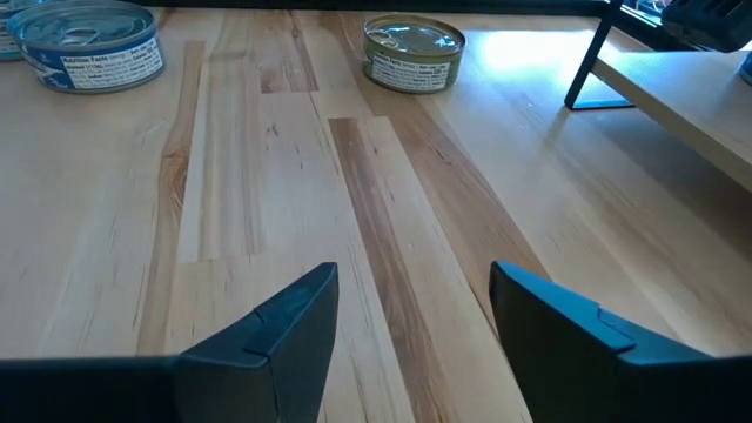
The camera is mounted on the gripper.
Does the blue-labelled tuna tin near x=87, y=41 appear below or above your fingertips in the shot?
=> The blue-labelled tuna tin near x=87, y=41 appears above the fingertips in the shot.
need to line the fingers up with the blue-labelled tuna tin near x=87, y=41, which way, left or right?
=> Confirmed: left.
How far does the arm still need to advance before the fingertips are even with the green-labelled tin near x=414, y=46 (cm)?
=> 23.2 cm in the pointing direction.
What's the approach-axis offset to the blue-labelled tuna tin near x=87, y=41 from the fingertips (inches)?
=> Still 6.8 in.
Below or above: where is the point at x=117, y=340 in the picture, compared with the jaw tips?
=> In the picture, the point at x=117, y=340 is below the jaw tips.
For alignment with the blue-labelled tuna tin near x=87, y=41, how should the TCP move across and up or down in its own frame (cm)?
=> It's 20.3 cm left and 7.3 cm up.
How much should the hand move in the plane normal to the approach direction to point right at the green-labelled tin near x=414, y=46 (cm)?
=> Move 1.3 cm right and 7.3 cm up.
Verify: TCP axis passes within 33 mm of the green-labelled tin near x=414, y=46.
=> No.
